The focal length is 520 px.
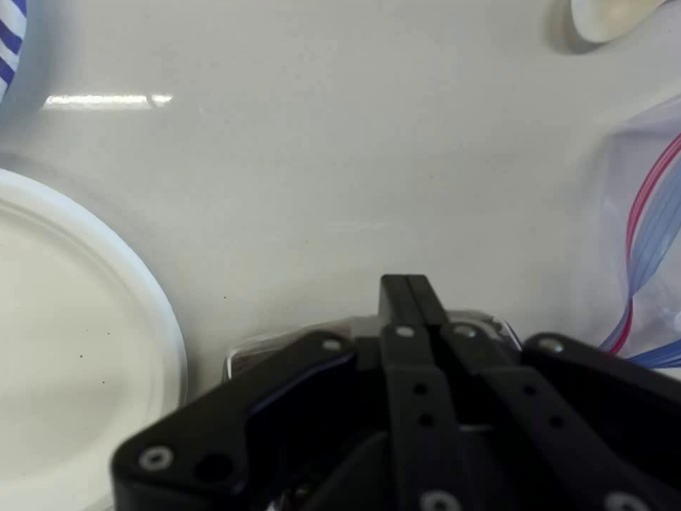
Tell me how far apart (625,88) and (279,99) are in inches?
7.19

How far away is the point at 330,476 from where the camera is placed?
3.39 inches

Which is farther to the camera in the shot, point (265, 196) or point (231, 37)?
point (265, 196)

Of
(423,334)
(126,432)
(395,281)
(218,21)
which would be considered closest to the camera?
(423,334)

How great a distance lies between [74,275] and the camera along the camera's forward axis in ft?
0.843

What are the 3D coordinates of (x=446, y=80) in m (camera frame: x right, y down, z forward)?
(0.053, -0.088, 0.265)

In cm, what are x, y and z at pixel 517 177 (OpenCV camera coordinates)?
(9.6, -4.2, 29.1)

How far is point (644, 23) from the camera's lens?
27.5 centimetres

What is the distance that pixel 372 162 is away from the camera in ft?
0.892

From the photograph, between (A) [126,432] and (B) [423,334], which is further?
(A) [126,432]

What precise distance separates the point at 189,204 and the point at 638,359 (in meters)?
0.244

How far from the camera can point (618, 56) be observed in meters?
0.278

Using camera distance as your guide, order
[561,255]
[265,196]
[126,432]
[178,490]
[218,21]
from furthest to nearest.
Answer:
1. [561,255]
2. [126,432]
3. [265,196]
4. [218,21]
5. [178,490]

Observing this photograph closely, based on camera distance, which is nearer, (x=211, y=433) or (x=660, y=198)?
(x=211, y=433)

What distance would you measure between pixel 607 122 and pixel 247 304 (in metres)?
0.219

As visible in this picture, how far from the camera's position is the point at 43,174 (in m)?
0.240

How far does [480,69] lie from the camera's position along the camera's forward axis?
0.266m

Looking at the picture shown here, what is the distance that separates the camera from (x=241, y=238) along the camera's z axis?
272 millimetres

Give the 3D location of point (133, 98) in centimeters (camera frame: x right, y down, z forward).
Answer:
(-9.6, -7.3, 23.7)

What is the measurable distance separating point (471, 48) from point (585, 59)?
62 millimetres

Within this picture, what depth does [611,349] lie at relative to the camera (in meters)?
0.301

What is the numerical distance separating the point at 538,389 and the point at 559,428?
11 mm

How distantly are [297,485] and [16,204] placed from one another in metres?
0.190
